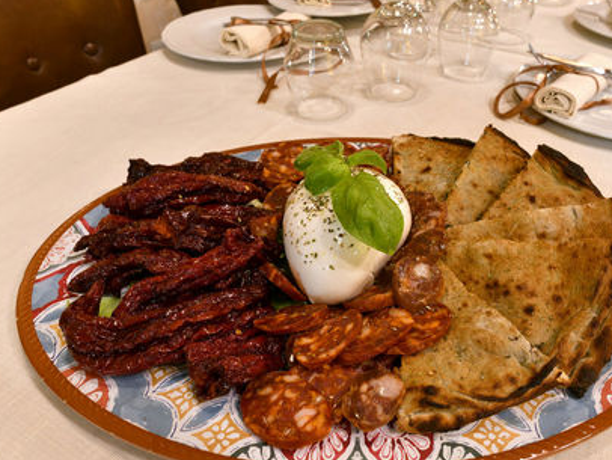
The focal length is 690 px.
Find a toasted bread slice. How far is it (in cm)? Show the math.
Location: (469, 367)
Edges: (398, 424), (517, 331)
Size in the image = sqrt((517 - 398)^2 + (424 - 331)^2) = 151 px
Actual size: about 10.0 cm
Distance = focal length * actual size / size in the image = 690 * 10.0 / 151 = 45.7 cm
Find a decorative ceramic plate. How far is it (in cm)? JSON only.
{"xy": [342, 451], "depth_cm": 43.0}
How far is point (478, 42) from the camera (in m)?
0.987
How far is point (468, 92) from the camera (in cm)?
90.4
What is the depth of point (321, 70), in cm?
81.6
